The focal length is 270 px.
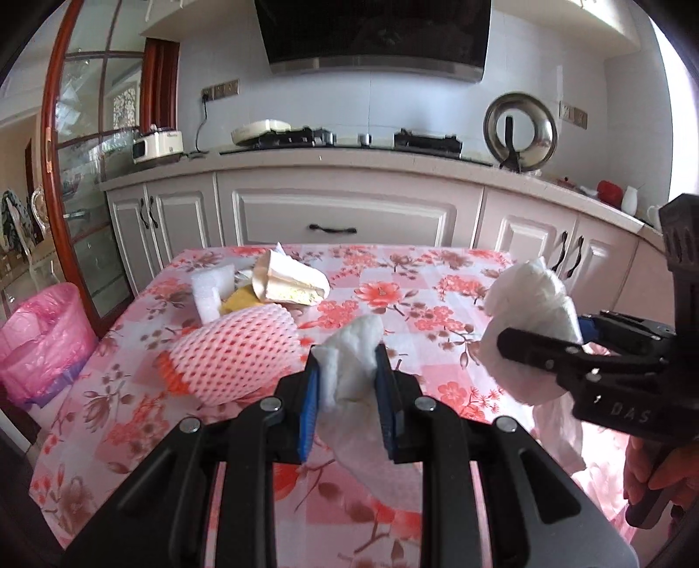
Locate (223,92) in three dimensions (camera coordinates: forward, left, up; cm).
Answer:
(100.4, 64.8, 100.4)

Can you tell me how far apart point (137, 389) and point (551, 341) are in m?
0.37

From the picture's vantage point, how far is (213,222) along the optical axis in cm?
75.5

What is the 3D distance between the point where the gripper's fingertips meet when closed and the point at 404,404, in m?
0.05

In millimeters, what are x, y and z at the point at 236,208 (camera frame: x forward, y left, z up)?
(712, 329, 229)

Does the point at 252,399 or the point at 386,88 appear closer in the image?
the point at 252,399

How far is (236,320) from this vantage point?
23.0 centimetres

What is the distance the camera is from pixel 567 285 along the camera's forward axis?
592 millimetres

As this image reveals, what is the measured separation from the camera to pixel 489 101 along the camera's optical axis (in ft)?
2.69

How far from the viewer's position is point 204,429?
0.07 meters

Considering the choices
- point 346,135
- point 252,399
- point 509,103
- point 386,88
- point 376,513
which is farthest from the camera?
point 346,135

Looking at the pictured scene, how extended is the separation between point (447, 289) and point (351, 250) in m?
0.21

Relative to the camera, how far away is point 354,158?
1.825 ft

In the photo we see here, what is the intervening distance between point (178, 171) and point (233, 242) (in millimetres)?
304

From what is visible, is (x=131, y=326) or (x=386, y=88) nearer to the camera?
(x=131, y=326)

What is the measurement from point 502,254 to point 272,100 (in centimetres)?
116.2

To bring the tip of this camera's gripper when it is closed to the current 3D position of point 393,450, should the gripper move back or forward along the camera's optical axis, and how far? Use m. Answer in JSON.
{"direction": "back", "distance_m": 0.065}

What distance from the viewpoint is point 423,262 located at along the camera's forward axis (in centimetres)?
51.1

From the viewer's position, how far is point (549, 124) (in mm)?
567

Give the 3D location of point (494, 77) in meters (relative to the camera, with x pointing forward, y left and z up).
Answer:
(0.755, -0.618, 0.892)

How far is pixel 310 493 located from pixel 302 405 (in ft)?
0.47

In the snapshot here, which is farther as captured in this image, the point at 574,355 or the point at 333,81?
the point at 333,81

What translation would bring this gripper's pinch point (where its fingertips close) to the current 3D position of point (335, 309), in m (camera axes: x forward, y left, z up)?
(0.237, 0.018, 0.004)

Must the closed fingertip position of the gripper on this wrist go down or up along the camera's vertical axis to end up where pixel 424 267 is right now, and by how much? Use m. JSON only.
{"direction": "up", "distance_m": 0.073}

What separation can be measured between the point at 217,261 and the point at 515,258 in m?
0.70

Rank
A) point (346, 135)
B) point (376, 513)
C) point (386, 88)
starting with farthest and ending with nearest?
point (346, 135) → point (386, 88) → point (376, 513)

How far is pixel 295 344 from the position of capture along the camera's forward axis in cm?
26.3
